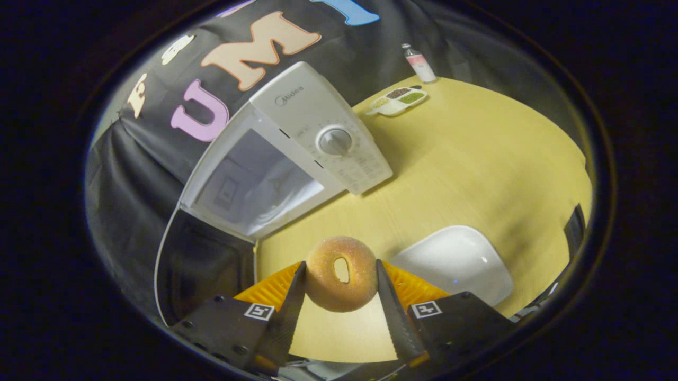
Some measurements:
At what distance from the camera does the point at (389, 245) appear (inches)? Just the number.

8.9

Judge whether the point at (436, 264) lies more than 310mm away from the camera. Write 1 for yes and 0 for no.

0

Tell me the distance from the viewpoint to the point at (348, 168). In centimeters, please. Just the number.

24.7

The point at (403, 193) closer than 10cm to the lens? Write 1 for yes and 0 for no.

0

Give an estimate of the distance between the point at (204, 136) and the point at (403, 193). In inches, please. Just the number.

28.8

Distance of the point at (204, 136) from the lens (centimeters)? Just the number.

48.3

